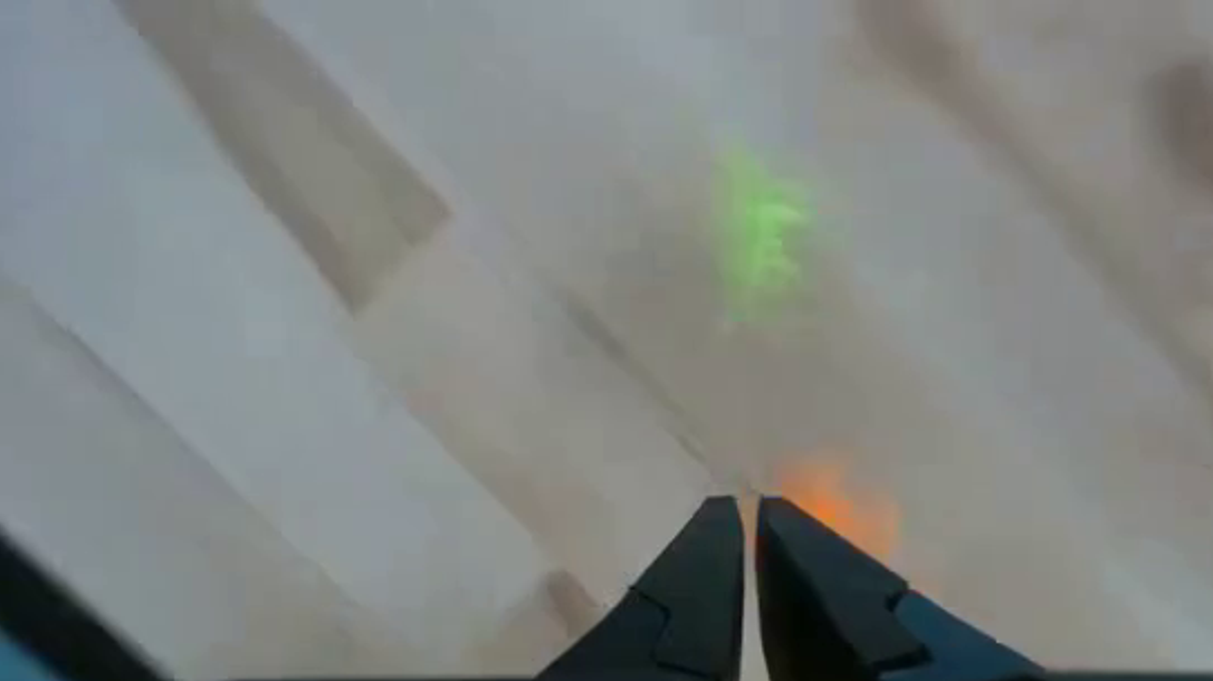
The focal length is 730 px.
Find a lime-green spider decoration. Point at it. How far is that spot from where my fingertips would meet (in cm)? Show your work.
Where the fingertips would meet: at (756, 525), depth ≈ 10.9 cm
Lime-green spider decoration: at (767, 210), depth ≈ 13.9 cm
Forward = object depth - fingertip depth = 13.9 - 10.9 = 3.0 cm
Right of the fingertips ≈ 0.5 cm
Down from the fingertips ≈ -5.5 cm
Total distance = √(forward² + right² + down²) = √(3.0² + 0.5² + (-5.5)²) = 6.3 cm
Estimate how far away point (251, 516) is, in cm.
15.9
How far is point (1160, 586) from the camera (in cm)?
15.2
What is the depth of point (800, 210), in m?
0.139
